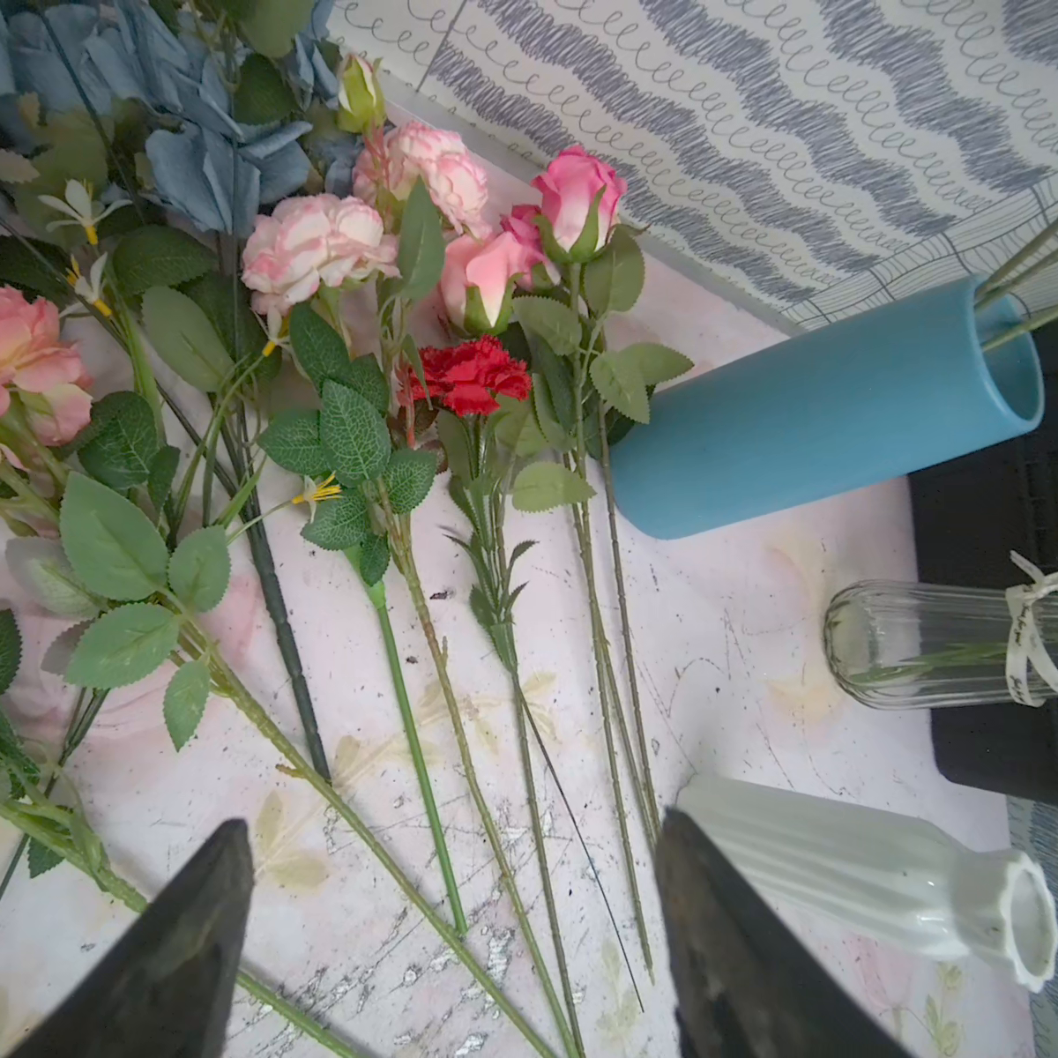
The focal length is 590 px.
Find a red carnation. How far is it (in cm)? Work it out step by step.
Position in the image: (470, 372)
Edge pixels: (411, 389), (526, 368)
Size in pixels = sqrt((526 - 411)^2 + (389 - 368)^2) = 117 px
Physical size: about 6.3 cm
Depth = focal length * physical size / size in pixels = 590 * 6.3 / 117 = 31.8 cm
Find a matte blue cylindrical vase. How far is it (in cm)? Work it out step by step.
Position in the image: (882, 394)
Edge pixels: (796, 337), (848, 490)
Size in pixels = sqrt((848 - 796)^2 + (490 - 337)^2) = 162 px
Physical size: about 8.1 cm
Depth = focal length * physical size / size in pixels = 590 * 8.1 / 162 = 29.5 cm
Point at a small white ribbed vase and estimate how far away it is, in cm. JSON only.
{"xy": [840, 857], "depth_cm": 30.9}
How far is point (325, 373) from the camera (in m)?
0.283
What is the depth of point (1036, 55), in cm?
35.7
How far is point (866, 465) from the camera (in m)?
0.299
